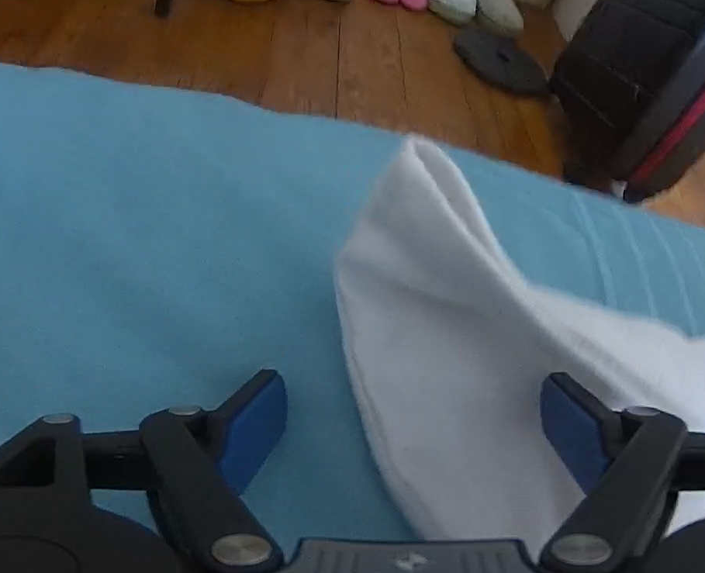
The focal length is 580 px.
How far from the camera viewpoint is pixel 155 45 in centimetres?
90.2

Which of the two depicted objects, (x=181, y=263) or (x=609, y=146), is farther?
(x=609, y=146)

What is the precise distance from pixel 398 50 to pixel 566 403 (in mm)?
1136

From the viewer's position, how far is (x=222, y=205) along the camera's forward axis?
0.656ft

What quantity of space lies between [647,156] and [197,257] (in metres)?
0.962

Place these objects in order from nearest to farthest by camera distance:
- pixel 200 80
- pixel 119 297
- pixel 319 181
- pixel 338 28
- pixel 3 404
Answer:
pixel 3 404 < pixel 119 297 < pixel 319 181 < pixel 200 80 < pixel 338 28

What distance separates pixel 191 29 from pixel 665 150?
2.908 feet

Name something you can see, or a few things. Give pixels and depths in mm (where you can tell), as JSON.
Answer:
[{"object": "bare blue sheet", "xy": [50, 232], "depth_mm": 172}, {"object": "white garment", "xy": [477, 311]}]

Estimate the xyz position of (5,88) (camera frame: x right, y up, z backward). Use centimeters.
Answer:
(-14.6, 7.8, -19.9)

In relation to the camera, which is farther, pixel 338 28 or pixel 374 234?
pixel 338 28

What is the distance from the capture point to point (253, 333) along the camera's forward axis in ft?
0.573

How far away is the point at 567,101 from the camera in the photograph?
1090 mm

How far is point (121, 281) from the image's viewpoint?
171 millimetres

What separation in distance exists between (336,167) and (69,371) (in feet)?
0.428

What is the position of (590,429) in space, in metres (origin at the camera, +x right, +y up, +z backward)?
(0.045, -0.028, -0.103)

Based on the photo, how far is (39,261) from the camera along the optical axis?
0.165 meters

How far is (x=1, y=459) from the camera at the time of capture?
0.259ft

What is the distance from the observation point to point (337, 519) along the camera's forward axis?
14.8 cm
